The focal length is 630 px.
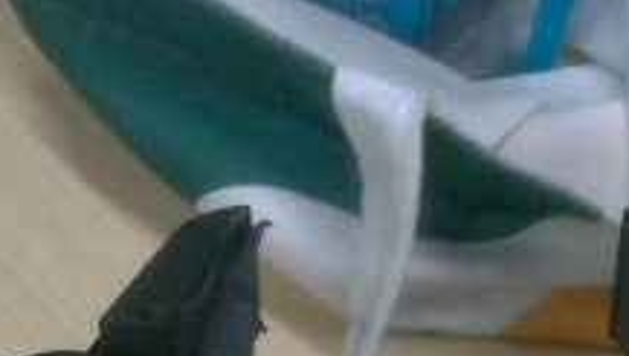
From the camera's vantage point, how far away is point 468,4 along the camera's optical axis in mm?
203

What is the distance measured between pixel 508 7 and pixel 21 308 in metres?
0.181

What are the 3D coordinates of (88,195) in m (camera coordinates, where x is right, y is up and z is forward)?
(-0.075, -0.006, 0.220)

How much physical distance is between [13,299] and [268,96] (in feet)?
0.336

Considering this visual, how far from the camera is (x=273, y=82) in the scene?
0.163m

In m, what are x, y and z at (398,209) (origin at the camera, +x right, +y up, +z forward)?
(0.018, -0.007, 0.131)

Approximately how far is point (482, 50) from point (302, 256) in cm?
10.2

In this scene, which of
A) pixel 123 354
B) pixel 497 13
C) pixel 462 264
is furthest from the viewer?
pixel 497 13

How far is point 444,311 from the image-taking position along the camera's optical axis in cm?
16.8

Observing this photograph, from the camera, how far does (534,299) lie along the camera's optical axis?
0.161 metres

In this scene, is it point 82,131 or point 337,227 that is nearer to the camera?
point 337,227

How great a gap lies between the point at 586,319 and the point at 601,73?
86 millimetres

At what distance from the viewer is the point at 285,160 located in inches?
6.75

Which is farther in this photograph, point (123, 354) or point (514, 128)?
point (514, 128)

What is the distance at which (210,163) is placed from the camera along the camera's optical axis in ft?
0.588

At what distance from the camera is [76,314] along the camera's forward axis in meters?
0.194

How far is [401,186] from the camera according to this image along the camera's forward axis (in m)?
0.129

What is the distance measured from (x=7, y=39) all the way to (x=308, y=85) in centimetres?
17.6

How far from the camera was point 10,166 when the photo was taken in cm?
23.1

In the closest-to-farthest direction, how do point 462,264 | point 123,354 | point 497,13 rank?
point 123,354 < point 462,264 < point 497,13

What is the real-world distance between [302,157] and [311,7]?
49 millimetres

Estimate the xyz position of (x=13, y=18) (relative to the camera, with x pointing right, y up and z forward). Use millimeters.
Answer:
(-125, 67, 280)
